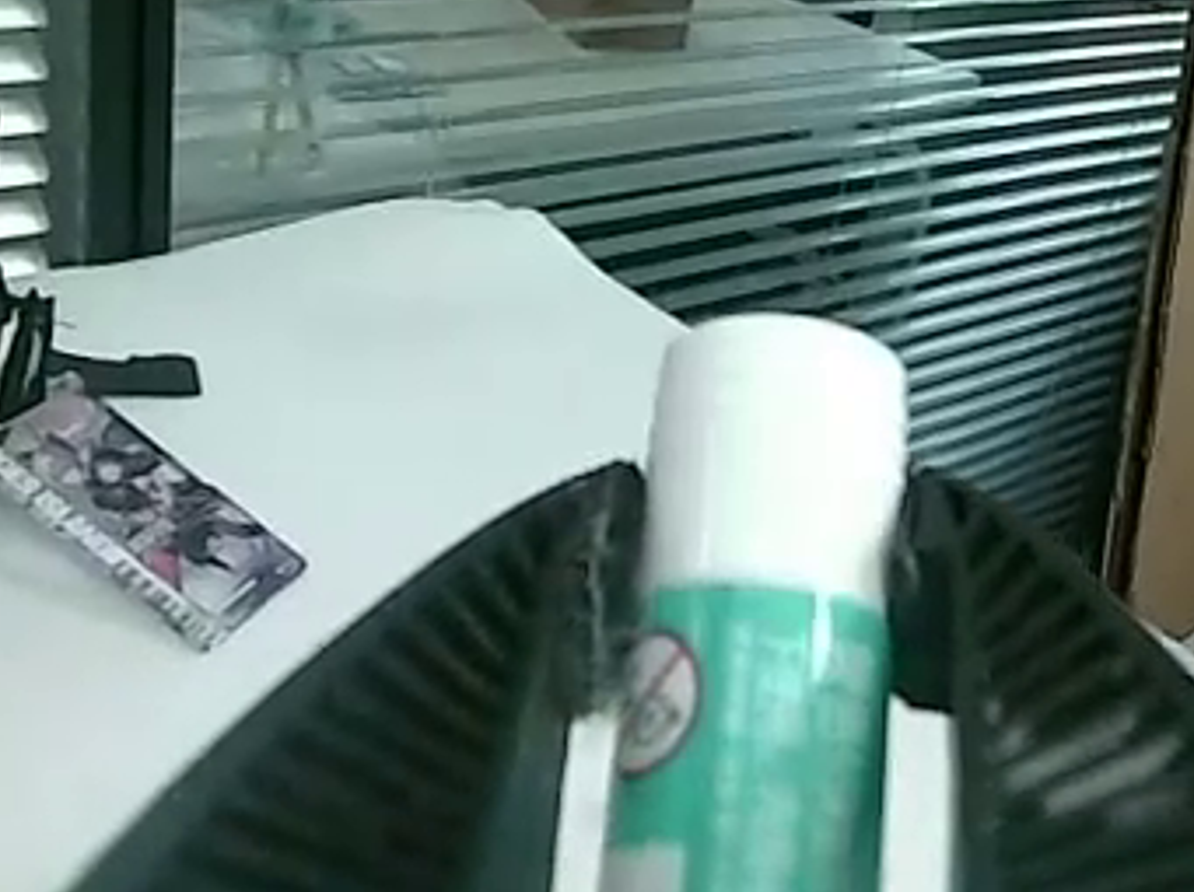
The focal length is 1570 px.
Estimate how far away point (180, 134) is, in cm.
68.3
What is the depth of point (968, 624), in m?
0.11
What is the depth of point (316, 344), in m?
0.62
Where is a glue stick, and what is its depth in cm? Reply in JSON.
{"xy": [765, 746], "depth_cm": 11.7}
